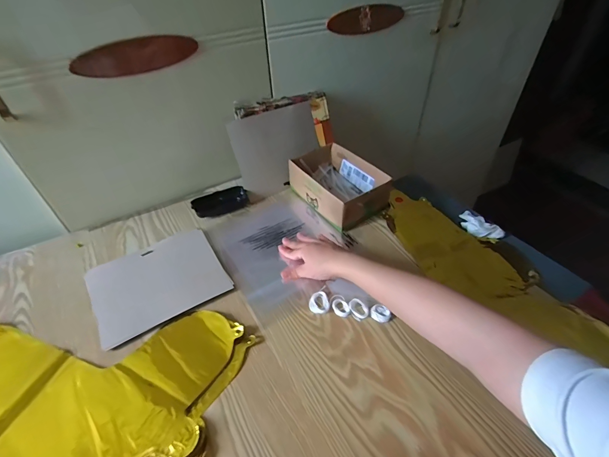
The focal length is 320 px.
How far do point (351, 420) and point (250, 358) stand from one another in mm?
149

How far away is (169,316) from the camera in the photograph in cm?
48.5

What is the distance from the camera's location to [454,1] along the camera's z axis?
790 mm

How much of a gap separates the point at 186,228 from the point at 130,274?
132mm

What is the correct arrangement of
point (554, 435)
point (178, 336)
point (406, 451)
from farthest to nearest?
point (178, 336)
point (406, 451)
point (554, 435)

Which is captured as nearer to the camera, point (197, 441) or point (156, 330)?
point (197, 441)

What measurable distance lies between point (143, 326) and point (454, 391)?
0.436m

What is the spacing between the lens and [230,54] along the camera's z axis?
2.194 ft

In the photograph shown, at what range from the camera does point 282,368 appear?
421 millimetres

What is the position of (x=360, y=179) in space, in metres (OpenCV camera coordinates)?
(0.120, -0.103, 0.678)

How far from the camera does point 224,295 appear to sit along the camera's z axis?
0.505 meters

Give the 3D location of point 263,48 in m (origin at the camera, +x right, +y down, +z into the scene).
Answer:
(-0.082, -0.356, 0.639)

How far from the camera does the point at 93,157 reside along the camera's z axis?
627 millimetres

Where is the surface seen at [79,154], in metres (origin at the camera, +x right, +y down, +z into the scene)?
(-0.425, -0.140, 0.610)

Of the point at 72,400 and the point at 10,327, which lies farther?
the point at 10,327

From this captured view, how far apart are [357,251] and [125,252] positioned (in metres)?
0.426

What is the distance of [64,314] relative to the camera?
0.495 meters

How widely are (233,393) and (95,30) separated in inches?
42.86

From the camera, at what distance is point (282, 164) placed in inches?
27.78

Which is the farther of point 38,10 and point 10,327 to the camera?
point 38,10

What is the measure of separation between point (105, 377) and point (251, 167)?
0.442m

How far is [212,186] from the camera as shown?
2.437 ft

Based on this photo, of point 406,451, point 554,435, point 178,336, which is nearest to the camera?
point 554,435
